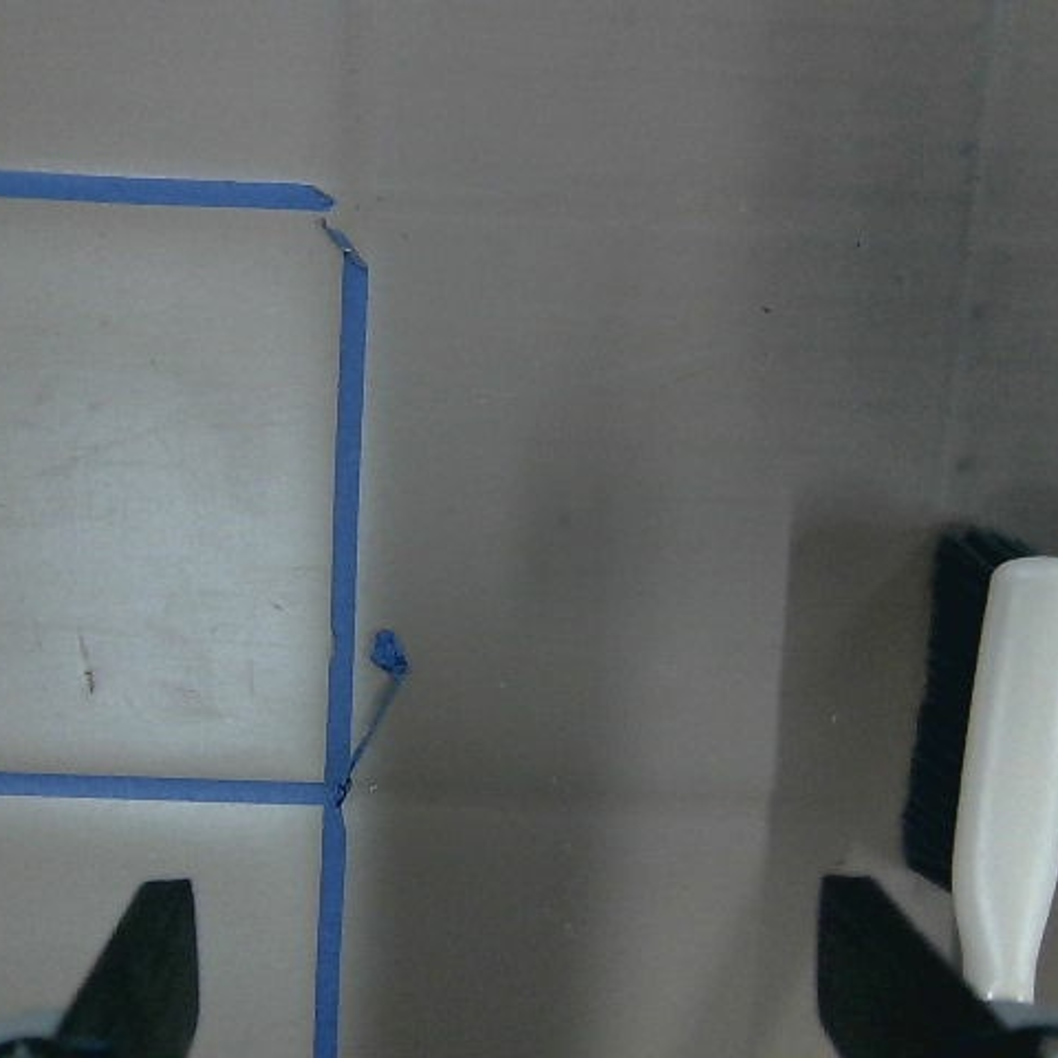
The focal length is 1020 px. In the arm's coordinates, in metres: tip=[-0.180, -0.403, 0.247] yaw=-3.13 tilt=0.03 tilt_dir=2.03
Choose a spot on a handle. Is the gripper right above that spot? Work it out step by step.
Handle: pixel (1039, 618)
Going straight down, the gripper lands at: (459, 594)
Gap right in the picture ~ 0.202 m
Gap up in the picture ~ 0.000 m
Picture right, in the arm's axes = (cos(yaw), sin(yaw)) = (cos(-3.13), sin(-3.13)) = (-1.000, -0.012)
Picture up, in the arm's axes = (-sin(yaw), cos(yaw)) = (0.012, -1.000)
Move = gap right * picture right + gap up * picture up = 0.202 * (-1.000, -0.012) + 0.000 * (0.012, -1.000) = (-0.202, -0.002) m
New position = tip + move = (-0.180, -0.403) + (-0.202, -0.002) = (-0.382, -0.405) m
Distance to move = sqrt((-0.202)**2 + (-0.002)**2) = 0.202 m
Lined up (within 0.02 m)? 0.202 >= 0.02, so no
